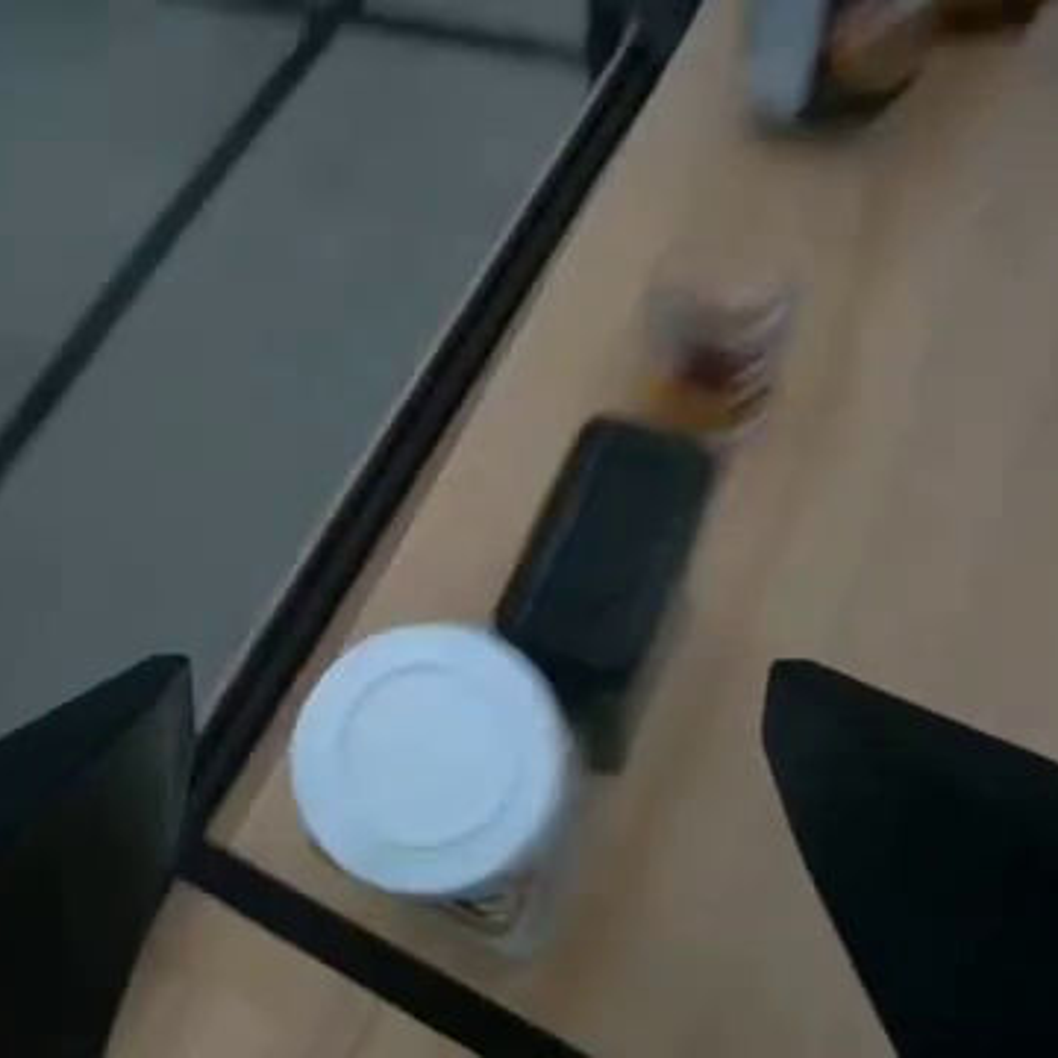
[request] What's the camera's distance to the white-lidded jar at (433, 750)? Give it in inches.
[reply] 6.0 in
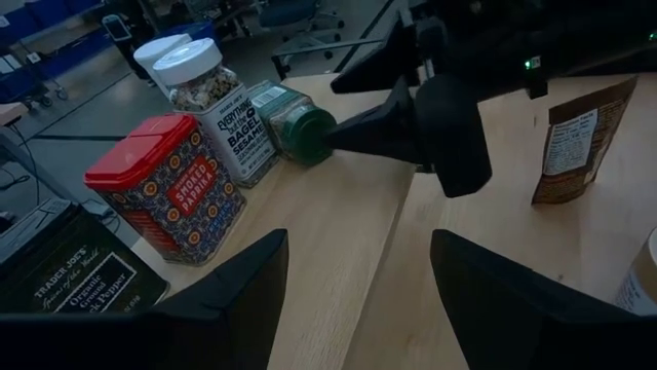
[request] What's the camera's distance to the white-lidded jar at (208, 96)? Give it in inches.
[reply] 8.8 in
